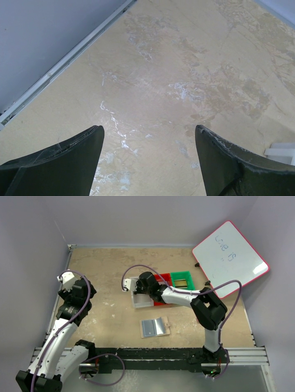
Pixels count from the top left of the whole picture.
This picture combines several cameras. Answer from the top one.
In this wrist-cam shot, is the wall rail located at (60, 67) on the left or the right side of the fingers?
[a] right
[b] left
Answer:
[b]
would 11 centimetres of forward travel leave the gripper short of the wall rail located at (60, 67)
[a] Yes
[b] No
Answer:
[a]
